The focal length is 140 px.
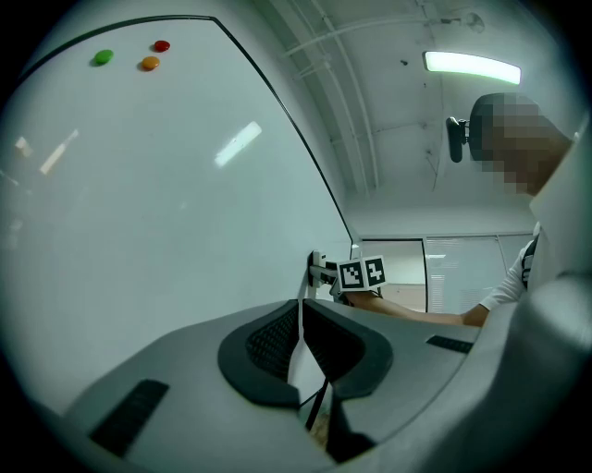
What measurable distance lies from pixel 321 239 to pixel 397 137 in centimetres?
232.3

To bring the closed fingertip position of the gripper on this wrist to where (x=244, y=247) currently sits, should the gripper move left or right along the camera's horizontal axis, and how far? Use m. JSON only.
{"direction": "left", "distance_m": 0.098}

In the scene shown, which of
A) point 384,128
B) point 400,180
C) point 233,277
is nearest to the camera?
point 233,277

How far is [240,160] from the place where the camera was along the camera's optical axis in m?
0.226

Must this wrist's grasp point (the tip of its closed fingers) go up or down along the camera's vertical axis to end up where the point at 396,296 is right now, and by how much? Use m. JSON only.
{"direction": "down", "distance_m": 1.641}

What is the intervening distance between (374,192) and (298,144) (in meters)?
2.516

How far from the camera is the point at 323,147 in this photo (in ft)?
5.425

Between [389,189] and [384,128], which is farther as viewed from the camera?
[389,189]

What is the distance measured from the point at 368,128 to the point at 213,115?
2068 millimetres

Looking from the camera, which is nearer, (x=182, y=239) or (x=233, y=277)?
(x=182, y=239)

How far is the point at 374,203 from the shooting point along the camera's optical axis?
2287 millimetres

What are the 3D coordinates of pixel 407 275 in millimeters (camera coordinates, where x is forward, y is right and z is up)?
(2887, 2766, -1026)

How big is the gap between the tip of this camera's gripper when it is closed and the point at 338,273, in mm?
202

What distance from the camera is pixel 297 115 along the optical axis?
1.097 meters

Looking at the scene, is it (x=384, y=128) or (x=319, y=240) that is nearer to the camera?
(x=319, y=240)

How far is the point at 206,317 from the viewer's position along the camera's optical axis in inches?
6.54

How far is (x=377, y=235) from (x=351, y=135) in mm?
1495

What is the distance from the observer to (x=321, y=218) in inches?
19.70

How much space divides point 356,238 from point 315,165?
160.8 cm

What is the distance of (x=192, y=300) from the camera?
0.507ft

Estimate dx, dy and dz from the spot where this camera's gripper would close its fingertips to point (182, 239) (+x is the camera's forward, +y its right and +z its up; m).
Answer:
(0.042, -0.156, 0.047)

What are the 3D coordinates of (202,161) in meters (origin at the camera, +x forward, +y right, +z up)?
(0.170, -0.141, 0.110)

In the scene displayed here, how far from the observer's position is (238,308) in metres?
0.212

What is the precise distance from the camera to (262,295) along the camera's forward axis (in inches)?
10.20

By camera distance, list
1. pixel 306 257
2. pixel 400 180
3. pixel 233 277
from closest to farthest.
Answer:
pixel 233 277, pixel 306 257, pixel 400 180

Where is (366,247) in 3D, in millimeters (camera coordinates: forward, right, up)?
(2449, 1309, -230)

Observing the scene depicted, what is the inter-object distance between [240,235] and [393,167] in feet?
9.147
